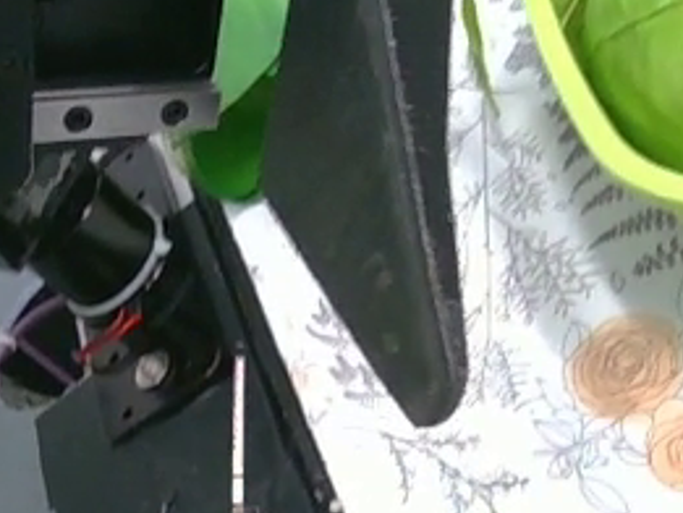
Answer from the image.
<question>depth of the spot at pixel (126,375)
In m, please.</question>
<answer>Approx. 0.488 meters.</answer>
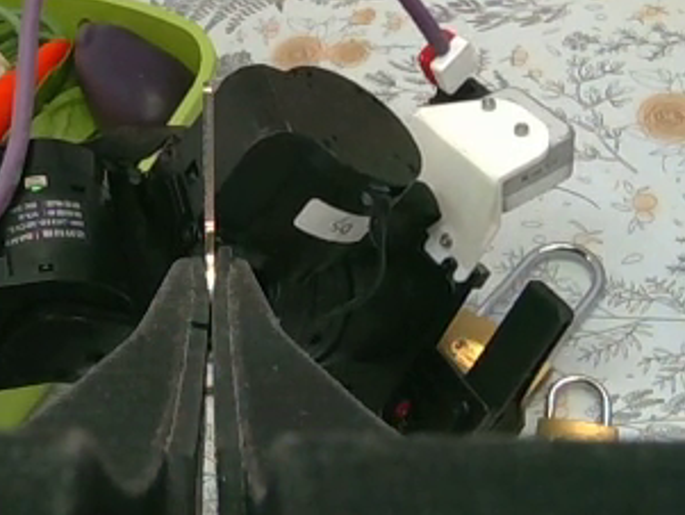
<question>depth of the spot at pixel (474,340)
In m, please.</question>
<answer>Approx. 0.482 meters.</answer>
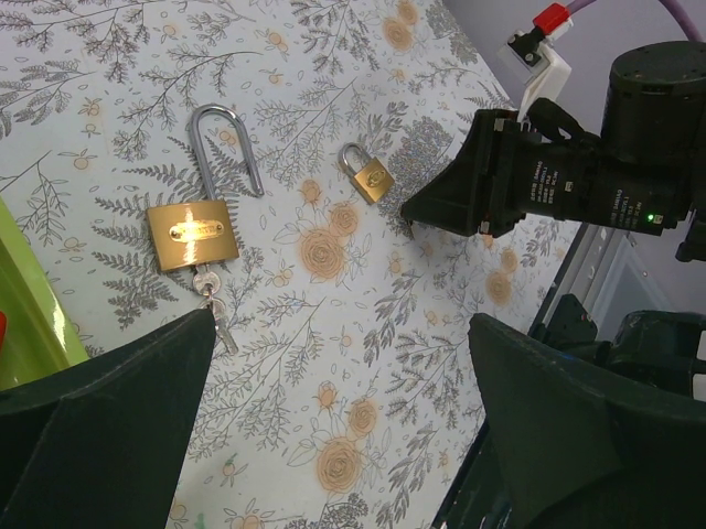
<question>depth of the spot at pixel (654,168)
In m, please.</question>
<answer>Approx. 0.276 meters.</answer>
